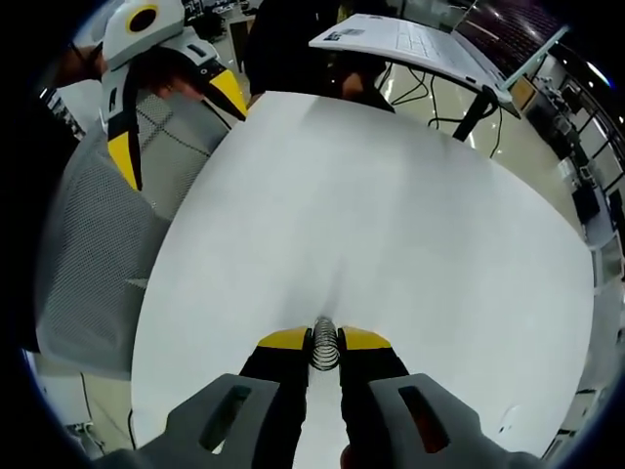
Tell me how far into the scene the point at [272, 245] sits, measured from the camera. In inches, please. I'd say 8.5 in.
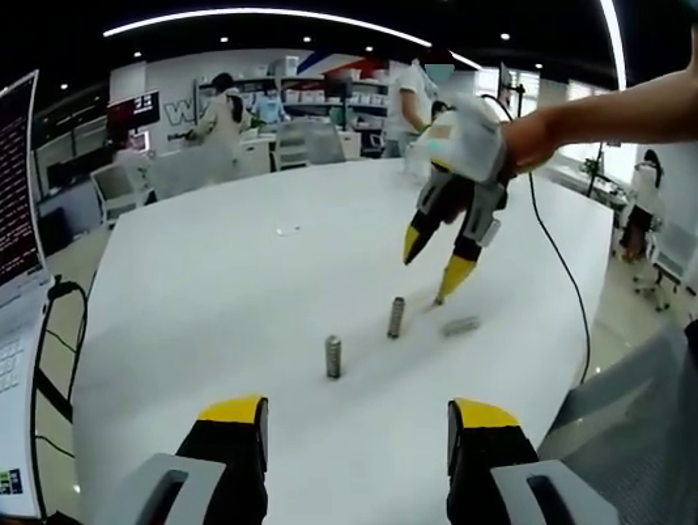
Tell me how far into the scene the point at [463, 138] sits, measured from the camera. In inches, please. I'd say 8.1 in.
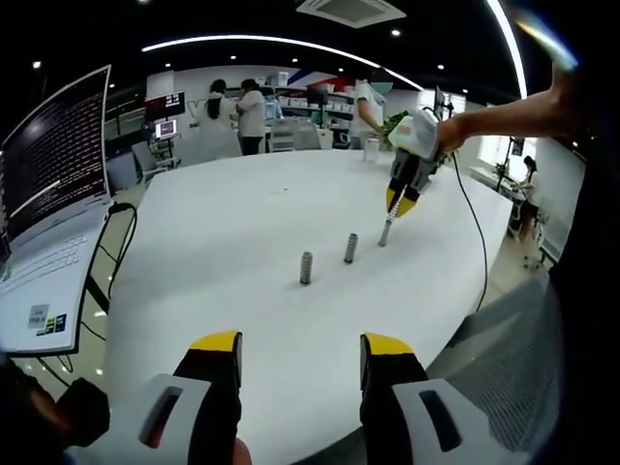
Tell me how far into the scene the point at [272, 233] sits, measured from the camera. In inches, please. I'd say 16.9 in.
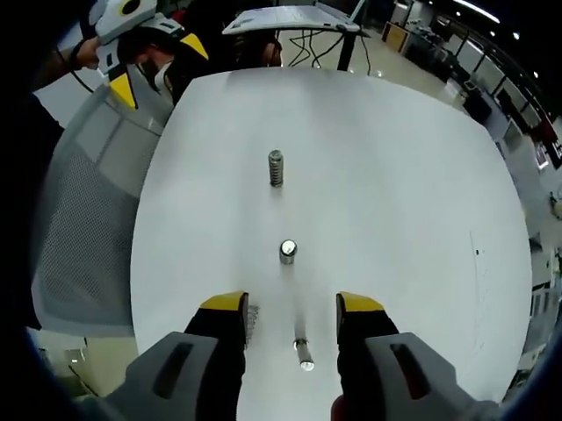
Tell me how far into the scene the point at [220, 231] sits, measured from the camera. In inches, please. I'd say 8.3 in.
